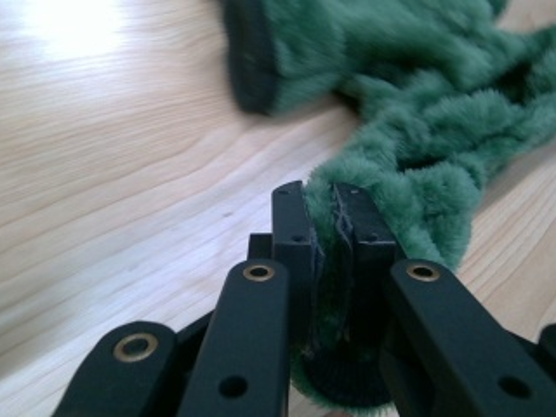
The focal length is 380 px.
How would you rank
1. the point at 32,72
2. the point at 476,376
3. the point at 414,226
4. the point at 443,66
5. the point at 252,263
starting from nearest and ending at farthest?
the point at 476,376 < the point at 252,263 < the point at 414,226 < the point at 32,72 < the point at 443,66

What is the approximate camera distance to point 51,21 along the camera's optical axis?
6.34 inches

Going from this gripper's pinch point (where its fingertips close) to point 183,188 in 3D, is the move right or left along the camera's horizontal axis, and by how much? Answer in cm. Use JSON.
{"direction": "left", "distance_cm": 4.6}

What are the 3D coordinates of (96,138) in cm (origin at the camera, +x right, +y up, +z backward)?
(-6.8, 2.6, -14.1)

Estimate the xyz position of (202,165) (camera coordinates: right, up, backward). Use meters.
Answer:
(-0.030, 0.017, -0.148)

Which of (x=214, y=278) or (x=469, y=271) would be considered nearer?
(x=214, y=278)

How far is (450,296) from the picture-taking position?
6.6 centimetres

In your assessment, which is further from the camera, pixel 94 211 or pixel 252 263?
pixel 94 211

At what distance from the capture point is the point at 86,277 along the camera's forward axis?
11.8 centimetres

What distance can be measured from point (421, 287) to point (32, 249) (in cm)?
11.4

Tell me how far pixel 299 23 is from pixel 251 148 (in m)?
0.055

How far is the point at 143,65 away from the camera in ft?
0.538

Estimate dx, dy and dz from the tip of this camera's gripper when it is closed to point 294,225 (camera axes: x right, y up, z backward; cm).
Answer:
(-0.6, 0.4, 2.9)

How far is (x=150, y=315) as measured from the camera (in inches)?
4.63

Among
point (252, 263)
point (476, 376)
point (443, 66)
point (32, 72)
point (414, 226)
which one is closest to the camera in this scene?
point (476, 376)

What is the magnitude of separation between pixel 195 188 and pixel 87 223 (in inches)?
1.52

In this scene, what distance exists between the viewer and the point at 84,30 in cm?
16.4

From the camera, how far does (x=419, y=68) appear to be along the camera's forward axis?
0.173m

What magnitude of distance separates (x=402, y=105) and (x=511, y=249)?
8.4 cm

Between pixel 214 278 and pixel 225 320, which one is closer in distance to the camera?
pixel 225 320

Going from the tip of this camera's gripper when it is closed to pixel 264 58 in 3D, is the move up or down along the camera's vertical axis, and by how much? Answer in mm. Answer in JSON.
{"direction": "up", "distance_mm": 68}

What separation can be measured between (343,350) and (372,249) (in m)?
0.026

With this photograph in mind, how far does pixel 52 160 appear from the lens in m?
0.133

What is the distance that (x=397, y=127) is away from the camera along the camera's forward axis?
144mm

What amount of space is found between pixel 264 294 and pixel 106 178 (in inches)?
3.71

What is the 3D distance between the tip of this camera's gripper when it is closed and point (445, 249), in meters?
0.042

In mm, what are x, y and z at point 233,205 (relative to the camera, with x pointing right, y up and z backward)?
(-17, 1, -144)
